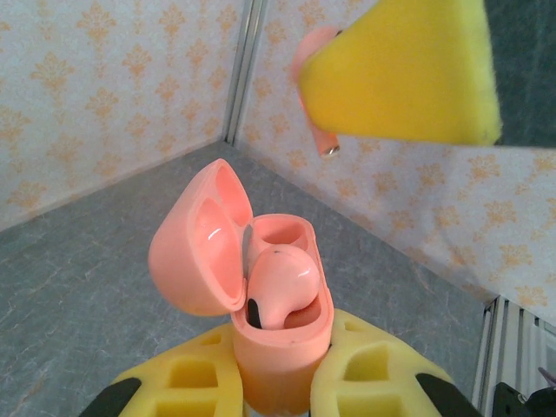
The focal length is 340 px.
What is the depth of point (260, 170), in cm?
82.4
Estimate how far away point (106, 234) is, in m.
0.568
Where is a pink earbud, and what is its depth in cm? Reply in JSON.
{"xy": [282, 284], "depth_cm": 6.7}
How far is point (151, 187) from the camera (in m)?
0.683
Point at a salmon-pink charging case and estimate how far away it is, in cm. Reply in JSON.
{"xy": [195, 262], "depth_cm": 5.6}
